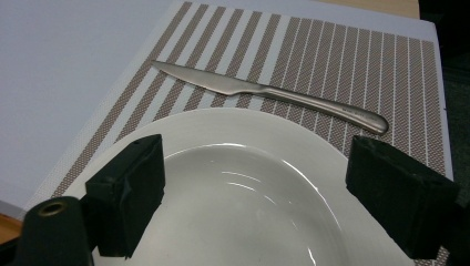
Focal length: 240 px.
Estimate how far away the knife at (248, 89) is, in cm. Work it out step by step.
Real span ≈ 22.8 cm
Endpoints: (153, 65), (389, 126)
Span in the image = sqrt((389 - 153)^2 + (126 - 65)^2) = 244 px
Depth = focal length * real span / span in the image = 240 * 22.8 / 244 = 22.4 cm
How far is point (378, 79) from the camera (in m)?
0.231
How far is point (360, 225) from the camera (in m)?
0.135
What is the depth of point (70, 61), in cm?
26.5
